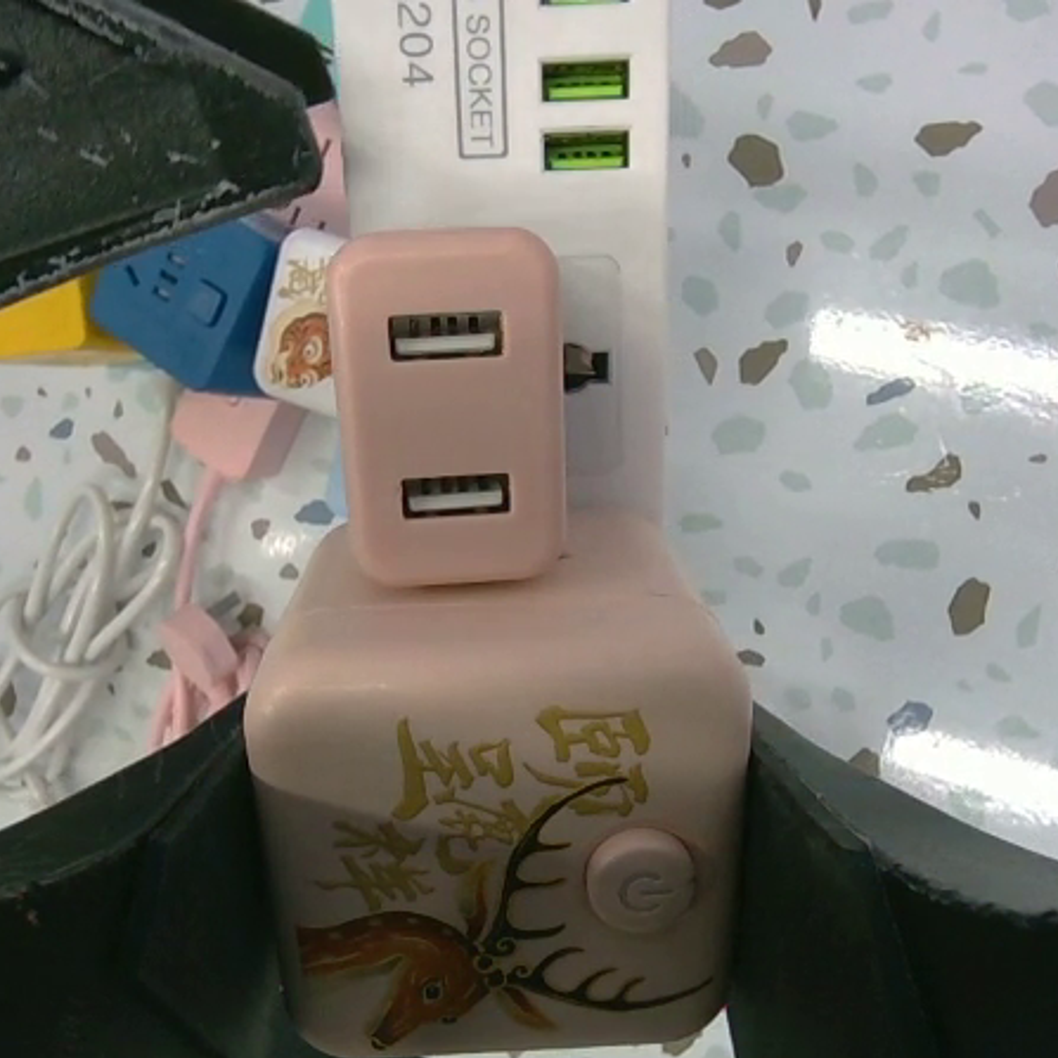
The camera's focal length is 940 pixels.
If a gripper meant to grasp the leftmost of the white socket strip at 611,214 or the small pink USB adapter at 448,403 in the image slipped onto the other one, which did it end up grasping? the white socket strip
Along the image's horizontal, which way should someone push the small pink USB adapter at 448,403 to move it toward the white socket strip at 611,214, right or left? right
